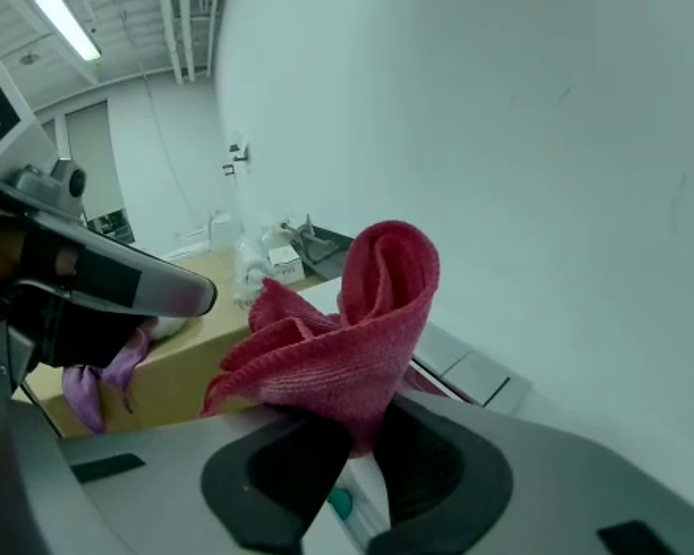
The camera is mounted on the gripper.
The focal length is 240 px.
1. Which is nearer to the camera, would you say: the spot at pixel (481, 342) or the spot at pixel (386, 252)?
spot at pixel (386, 252)
2. Which is nearer to the camera, would you say: the spot at pixel (168, 113) or the spot at pixel (223, 290)?
spot at pixel (223, 290)
3. Which is nearer to the camera, would you say: the spot at pixel (350, 234) or the spot at pixel (449, 128)?
spot at pixel (449, 128)
4. Let me know whether the spot at pixel (239, 354) is farther from the camera than 3 inches.
yes
5. Tell me the distance between the spot at pixel (223, 290) and the spot at pixel (239, 354). Answer in inches. No need to be exact.
18
